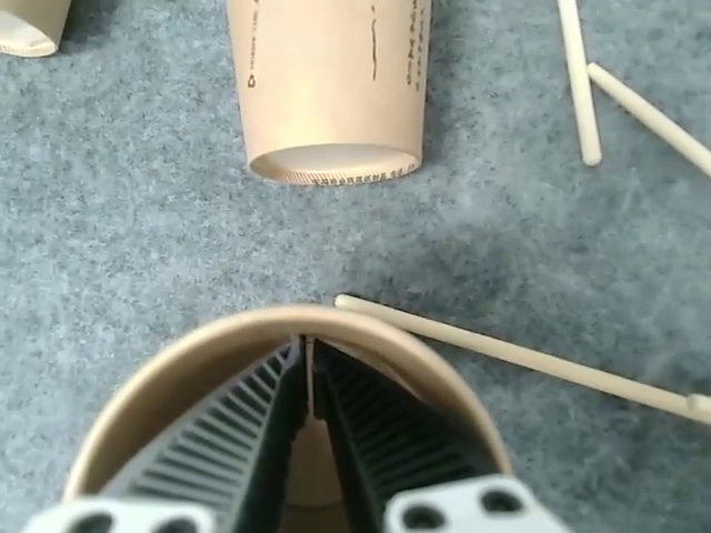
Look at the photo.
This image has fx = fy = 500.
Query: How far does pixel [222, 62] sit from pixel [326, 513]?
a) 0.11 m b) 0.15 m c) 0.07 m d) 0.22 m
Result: b) 0.15 m
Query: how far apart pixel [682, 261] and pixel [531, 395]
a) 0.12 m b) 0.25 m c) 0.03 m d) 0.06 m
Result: d) 0.06 m
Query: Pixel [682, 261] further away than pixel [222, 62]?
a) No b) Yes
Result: a) No
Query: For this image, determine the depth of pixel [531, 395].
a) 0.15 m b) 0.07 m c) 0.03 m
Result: a) 0.15 m
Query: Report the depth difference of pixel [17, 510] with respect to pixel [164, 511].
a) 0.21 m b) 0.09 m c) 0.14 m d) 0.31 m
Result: b) 0.09 m
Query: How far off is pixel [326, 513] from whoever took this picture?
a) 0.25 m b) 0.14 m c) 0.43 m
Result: b) 0.14 m
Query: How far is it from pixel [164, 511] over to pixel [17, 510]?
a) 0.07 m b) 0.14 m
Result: b) 0.14 m
